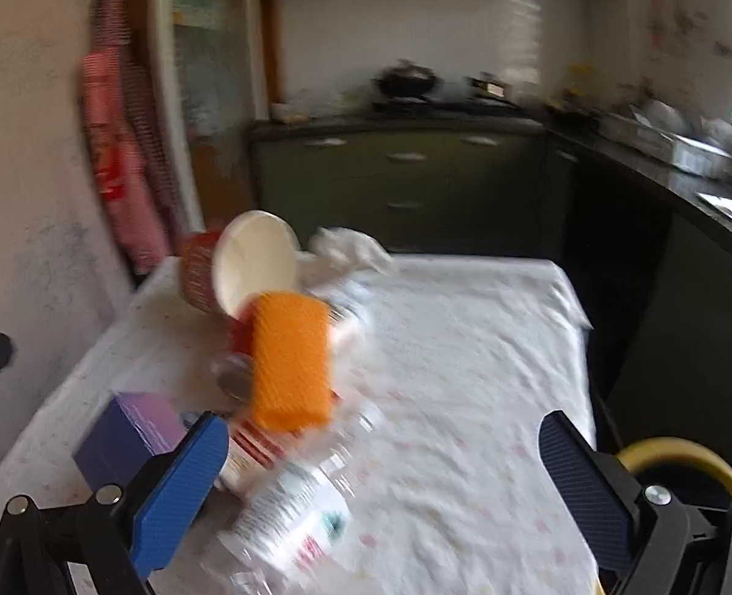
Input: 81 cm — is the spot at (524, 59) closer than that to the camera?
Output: no
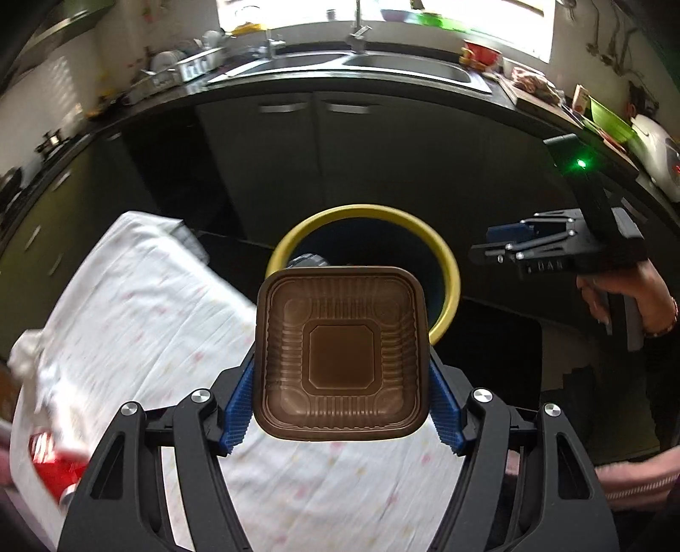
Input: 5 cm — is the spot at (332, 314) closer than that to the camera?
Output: no
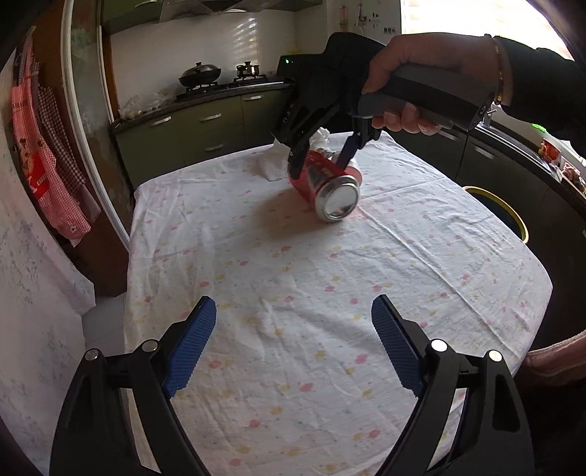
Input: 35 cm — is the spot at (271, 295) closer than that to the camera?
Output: yes
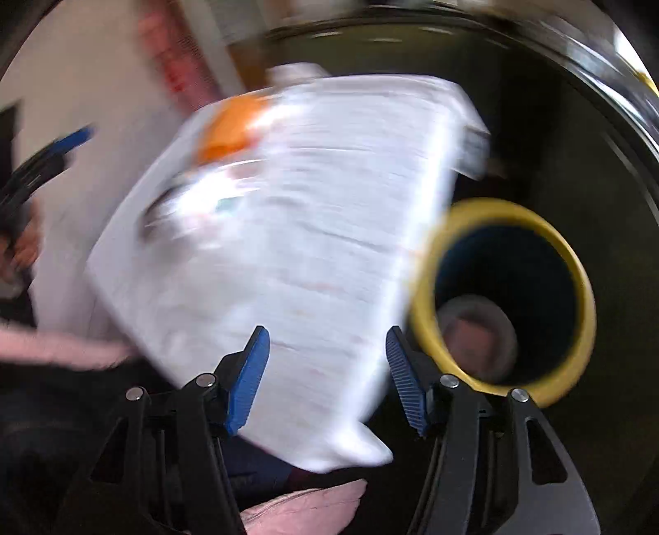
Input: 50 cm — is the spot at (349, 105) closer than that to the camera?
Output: yes
